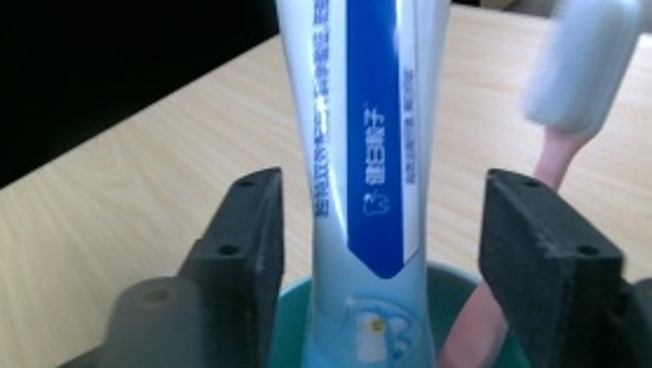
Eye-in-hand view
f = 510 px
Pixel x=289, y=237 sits 302 mm from the camera.
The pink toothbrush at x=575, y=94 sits 96 mm from the camera.
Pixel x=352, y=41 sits 88 mm from the camera.
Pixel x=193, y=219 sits 339 mm from the camera.
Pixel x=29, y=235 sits 376 mm from the camera.
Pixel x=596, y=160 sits 283 mm from the camera.
